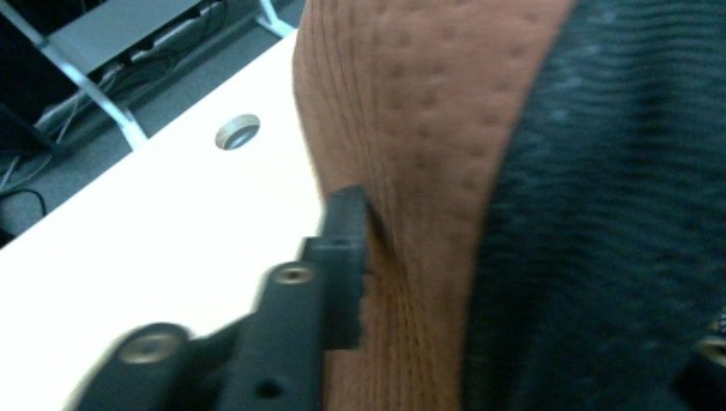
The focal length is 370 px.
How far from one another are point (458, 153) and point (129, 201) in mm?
374

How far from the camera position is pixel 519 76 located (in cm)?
6.2

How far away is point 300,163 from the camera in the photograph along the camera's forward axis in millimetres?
326

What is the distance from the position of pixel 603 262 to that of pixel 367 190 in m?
0.056

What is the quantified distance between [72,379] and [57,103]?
187.5 centimetres

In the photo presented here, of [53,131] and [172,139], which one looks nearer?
[172,139]

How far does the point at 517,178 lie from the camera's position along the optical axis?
2.44 inches

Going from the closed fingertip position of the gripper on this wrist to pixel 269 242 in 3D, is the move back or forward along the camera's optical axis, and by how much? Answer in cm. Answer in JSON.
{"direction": "forward", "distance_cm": 17.5}

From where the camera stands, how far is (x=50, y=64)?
5.048 feet

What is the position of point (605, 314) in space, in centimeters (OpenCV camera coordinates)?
(3.9, 1.7, 5.9)

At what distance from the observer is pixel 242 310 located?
0.262 metres

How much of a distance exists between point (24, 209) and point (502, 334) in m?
1.863

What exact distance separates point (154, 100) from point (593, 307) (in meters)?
1.861

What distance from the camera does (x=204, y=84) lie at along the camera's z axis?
1.572 m

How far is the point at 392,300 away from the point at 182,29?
7.087ft

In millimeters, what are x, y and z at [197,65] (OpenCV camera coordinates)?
(-747, -633, 1670)

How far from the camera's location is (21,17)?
1.133 m

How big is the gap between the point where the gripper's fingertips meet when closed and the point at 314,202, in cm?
19.2

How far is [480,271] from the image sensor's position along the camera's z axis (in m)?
0.069

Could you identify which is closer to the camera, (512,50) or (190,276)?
(512,50)

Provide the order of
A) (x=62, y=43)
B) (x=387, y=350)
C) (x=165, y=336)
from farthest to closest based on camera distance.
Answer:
(x=62, y=43) → (x=387, y=350) → (x=165, y=336)

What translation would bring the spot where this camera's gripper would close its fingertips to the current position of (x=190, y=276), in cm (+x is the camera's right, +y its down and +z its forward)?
(-14.4, 4.8, 17.6)

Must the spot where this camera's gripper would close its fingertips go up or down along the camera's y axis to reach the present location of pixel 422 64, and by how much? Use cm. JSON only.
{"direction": "up", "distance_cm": 3.5}

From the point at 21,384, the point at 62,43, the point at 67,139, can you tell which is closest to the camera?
the point at 21,384

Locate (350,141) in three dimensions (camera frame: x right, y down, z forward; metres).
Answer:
(-0.004, -0.017, 0.100)

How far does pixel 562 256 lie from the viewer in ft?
0.206

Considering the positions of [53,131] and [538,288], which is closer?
[538,288]
